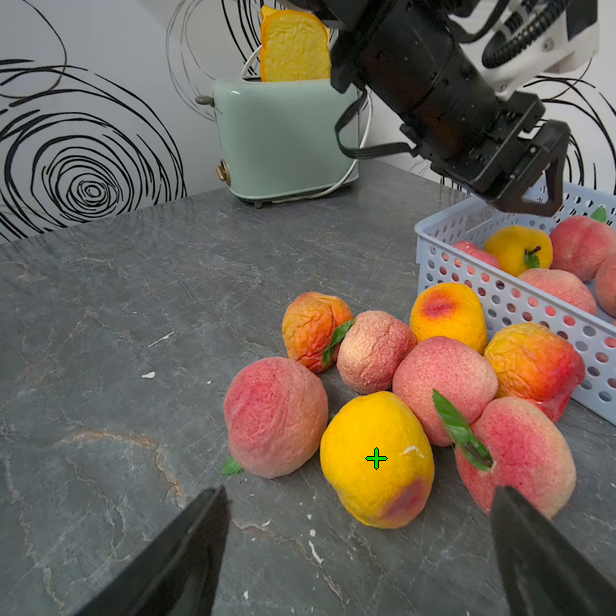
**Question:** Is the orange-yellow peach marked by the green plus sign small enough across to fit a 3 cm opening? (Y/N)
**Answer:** N

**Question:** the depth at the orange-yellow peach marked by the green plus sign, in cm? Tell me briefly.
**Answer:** Maybe 18.7 cm.

